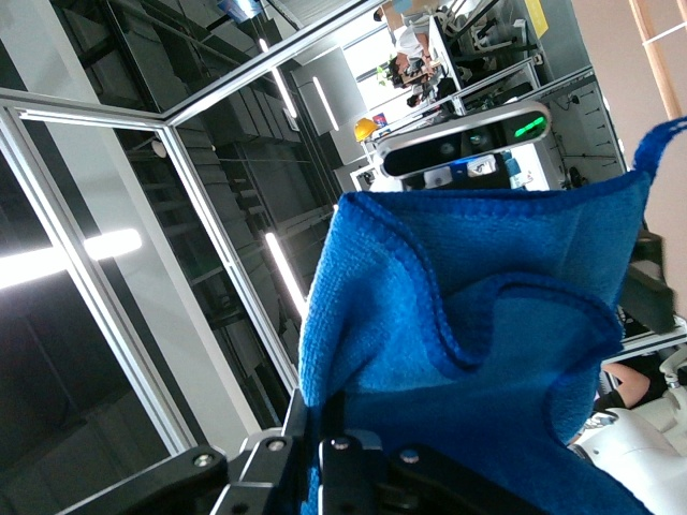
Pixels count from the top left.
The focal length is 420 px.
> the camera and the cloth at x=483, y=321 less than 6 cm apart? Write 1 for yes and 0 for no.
0
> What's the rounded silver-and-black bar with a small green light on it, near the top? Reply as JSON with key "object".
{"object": "camera"}
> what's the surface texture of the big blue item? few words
fuzzy, terry-like weave
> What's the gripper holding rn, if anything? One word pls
cloth
